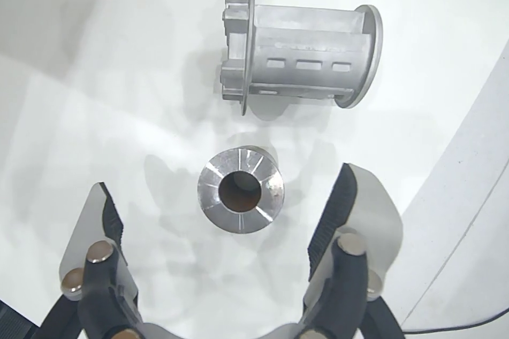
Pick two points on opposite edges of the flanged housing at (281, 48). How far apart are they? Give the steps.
Physical size ≈ 6.2 cm
Opposite edges: (226, 46), (380, 53)
Size in the image = √((380 − 226)² + (53 − 46)²) = 154 px
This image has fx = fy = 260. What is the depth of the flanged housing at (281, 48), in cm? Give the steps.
Depth = focal length × physical size / size in the image = 260 × 6.2 / 154 = 10.5 cm
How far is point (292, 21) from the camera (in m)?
0.102
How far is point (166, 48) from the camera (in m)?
0.158
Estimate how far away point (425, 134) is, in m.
0.147
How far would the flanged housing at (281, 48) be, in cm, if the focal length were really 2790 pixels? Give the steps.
Depth = focal length × physical size / size in the image = 2790 × 6.2 / 154 = 112.3 cm
